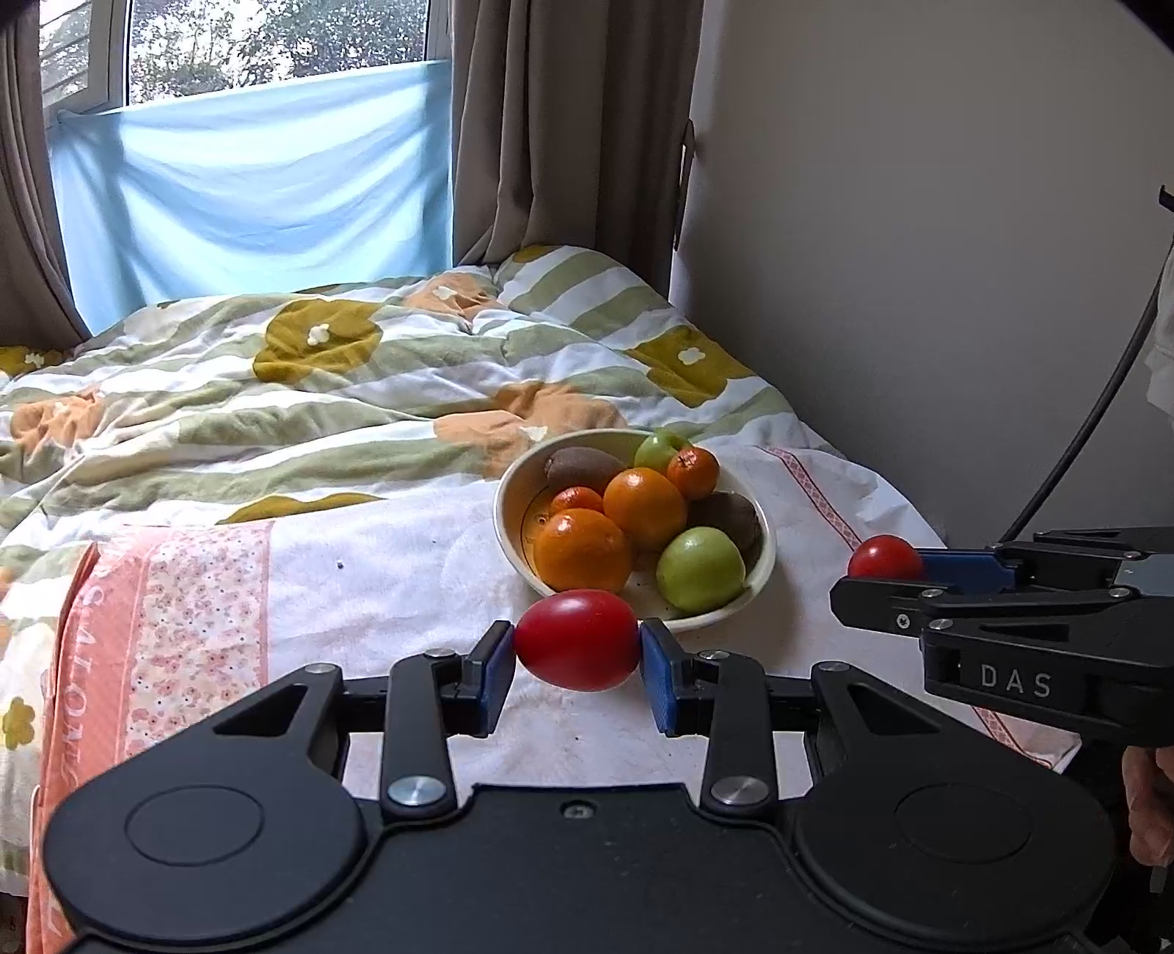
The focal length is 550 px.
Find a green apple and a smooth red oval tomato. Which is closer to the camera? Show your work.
Green apple: pixel (698, 571), depth ≈ 32.8 cm
Smooth red oval tomato: pixel (577, 637), depth ≈ 14.4 cm
Depths: 14.4 < 32.8
Answer: smooth red oval tomato
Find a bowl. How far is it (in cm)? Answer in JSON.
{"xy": [523, 498], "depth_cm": 40.7}
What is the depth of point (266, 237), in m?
1.17
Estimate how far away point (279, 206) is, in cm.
114.1
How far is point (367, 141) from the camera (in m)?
1.13
